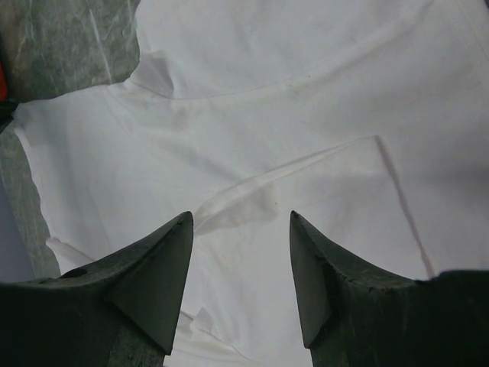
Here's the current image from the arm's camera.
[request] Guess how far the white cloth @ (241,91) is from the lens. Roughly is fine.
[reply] 22 cm
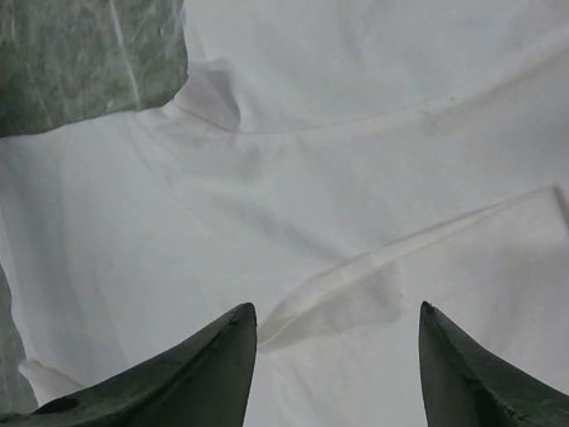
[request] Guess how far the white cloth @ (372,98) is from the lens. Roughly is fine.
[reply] 23 cm
